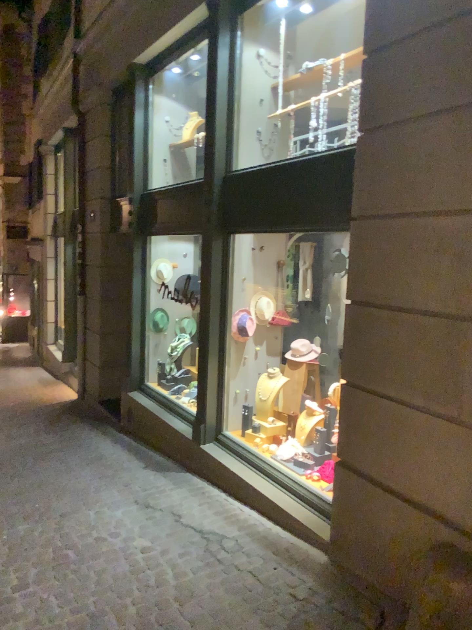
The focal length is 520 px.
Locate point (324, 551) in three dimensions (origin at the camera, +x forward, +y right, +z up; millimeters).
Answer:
(3164, 542, -1472)

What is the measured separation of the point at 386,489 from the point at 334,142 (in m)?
2.37

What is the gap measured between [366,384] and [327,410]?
1.61m

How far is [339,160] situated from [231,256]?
5.21ft

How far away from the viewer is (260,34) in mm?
4559

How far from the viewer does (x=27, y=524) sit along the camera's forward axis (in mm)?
3666

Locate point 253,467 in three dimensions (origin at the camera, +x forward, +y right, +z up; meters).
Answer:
(4.18, 0.15, -1.28)

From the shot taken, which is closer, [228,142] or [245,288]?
[228,142]

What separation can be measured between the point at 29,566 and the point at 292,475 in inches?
72.0

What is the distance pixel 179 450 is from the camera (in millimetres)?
4832

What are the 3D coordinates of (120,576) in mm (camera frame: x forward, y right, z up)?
(2990, -656, -1532)

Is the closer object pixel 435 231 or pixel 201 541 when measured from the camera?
pixel 435 231

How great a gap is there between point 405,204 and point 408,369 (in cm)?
82

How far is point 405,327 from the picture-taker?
2619 millimetres

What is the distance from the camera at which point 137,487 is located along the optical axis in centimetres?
430

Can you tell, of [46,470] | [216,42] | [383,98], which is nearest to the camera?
[383,98]

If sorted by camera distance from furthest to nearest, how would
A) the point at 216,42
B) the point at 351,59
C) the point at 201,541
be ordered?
the point at 216,42
the point at 351,59
the point at 201,541

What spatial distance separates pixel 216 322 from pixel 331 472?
1657 mm

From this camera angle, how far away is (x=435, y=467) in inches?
97.4

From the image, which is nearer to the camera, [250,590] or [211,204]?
[250,590]

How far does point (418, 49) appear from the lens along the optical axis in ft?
8.26

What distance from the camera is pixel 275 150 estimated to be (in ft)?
15.6

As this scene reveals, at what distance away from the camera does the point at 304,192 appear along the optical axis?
357 cm
